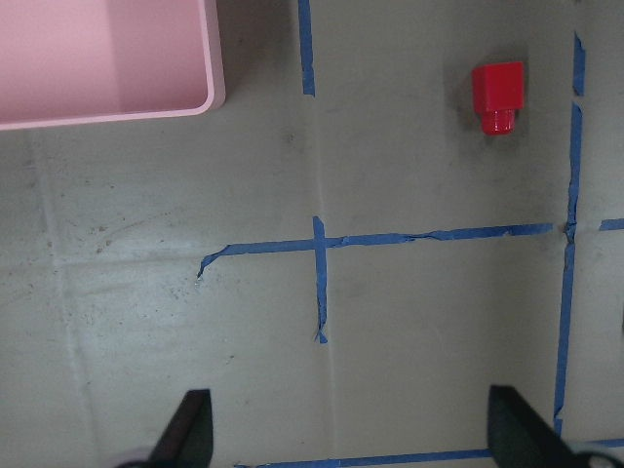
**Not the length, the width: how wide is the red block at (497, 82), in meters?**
0.040 meters.

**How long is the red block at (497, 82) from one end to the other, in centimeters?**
5.6 centimeters.

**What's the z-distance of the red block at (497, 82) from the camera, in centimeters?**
36.8 centimeters.

